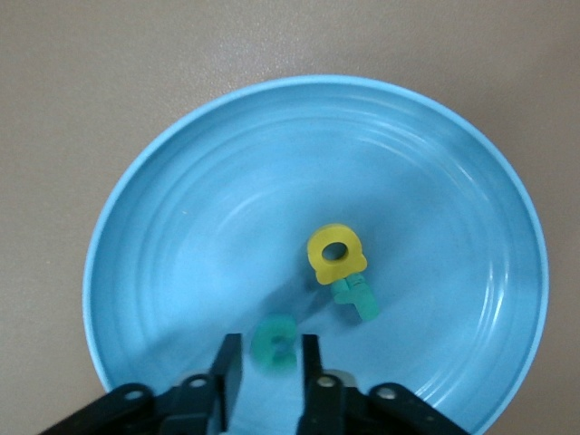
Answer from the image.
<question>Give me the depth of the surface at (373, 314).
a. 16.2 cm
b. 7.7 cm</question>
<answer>a</answer>
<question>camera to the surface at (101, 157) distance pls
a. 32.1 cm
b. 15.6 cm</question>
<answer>b</answer>
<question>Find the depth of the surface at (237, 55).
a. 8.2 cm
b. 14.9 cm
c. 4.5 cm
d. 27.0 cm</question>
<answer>b</answer>
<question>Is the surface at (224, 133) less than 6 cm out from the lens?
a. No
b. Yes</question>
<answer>a</answer>
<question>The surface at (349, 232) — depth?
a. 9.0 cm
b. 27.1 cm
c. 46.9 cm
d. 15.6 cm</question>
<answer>d</answer>
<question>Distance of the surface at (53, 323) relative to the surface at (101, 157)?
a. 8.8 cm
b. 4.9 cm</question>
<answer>a</answer>
